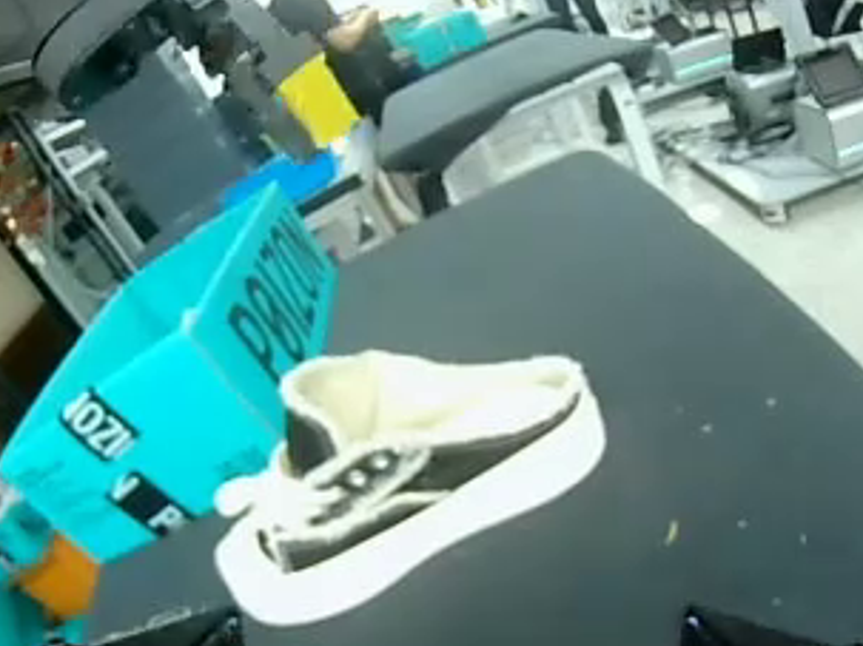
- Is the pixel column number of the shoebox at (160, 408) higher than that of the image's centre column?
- No
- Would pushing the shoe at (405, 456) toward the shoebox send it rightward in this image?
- No
